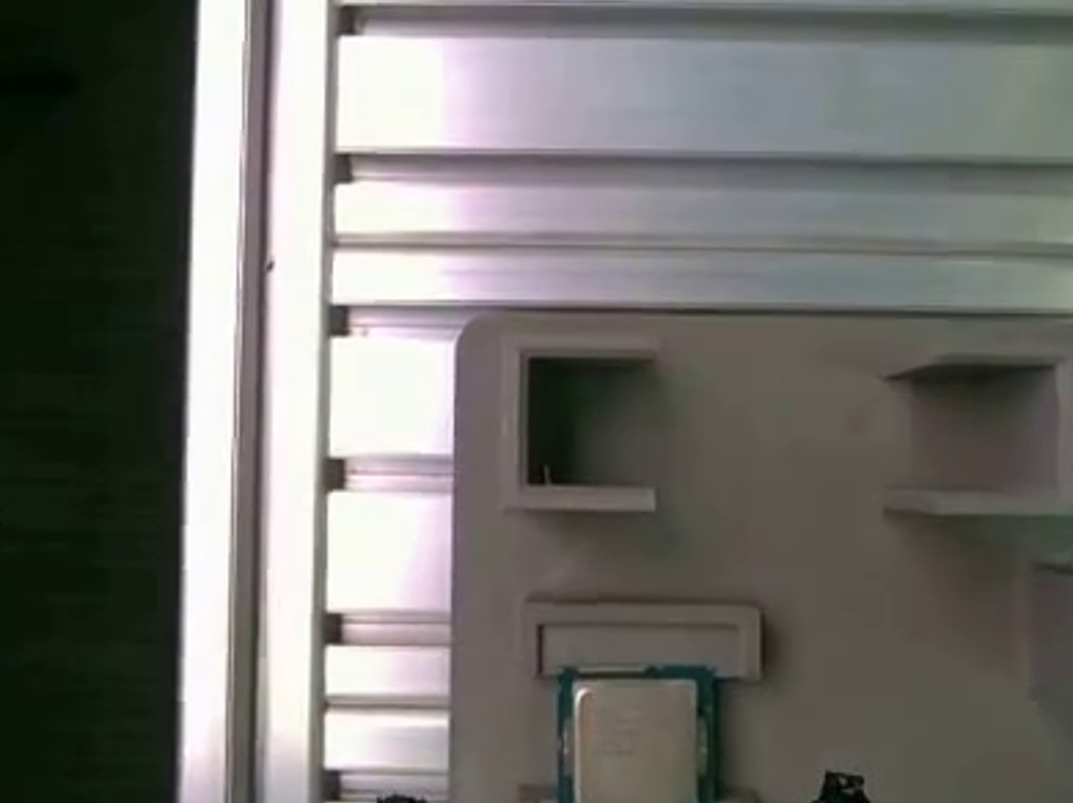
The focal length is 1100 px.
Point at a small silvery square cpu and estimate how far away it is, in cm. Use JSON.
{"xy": [636, 724], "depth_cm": 25.9}
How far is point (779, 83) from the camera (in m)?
0.287
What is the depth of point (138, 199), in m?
1.155
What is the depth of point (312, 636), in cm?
28.2
